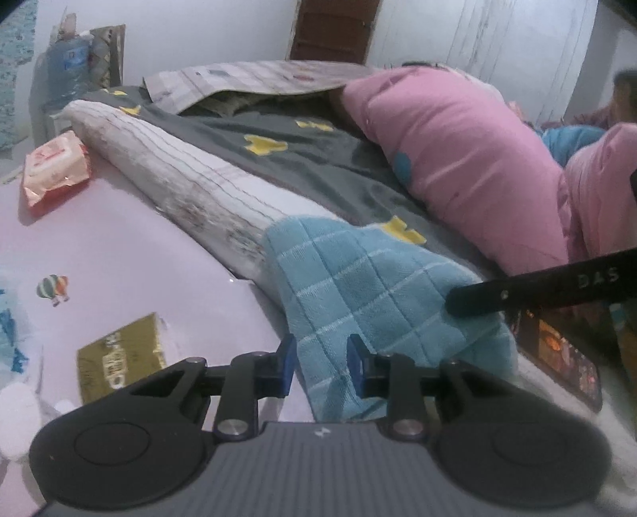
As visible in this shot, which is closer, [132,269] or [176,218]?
[132,269]

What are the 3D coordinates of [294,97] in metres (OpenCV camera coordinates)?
(-0.054, -0.352, 0.534)

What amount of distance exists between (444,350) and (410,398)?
0.326 feet

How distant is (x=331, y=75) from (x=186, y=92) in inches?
15.16

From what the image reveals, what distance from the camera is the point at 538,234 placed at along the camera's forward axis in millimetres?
234

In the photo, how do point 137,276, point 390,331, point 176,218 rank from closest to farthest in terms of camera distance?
point 390,331 < point 137,276 < point 176,218

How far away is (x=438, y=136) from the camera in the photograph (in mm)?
309

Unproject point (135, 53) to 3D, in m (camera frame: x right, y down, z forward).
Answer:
(-1.099, -1.281, 1.137)

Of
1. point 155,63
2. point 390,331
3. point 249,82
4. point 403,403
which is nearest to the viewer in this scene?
point 403,403

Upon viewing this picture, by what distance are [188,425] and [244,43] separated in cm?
253.3

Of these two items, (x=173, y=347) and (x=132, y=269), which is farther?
(x=132, y=269)

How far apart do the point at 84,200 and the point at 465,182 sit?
1.488ft

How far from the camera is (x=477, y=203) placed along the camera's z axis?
0.280 m

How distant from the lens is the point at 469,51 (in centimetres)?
145.1

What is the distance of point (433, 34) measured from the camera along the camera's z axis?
59.88 inches

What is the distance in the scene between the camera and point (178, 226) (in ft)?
0.859

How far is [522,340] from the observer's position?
222 mm

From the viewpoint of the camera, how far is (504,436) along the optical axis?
49 mm

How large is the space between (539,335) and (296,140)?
1.367ft

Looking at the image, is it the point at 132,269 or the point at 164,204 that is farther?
the point at 164,204

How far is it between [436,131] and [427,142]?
2.0cm

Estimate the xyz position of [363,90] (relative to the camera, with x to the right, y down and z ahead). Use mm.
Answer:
(76, -322, 462)

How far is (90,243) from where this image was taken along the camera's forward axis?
23.1 cm
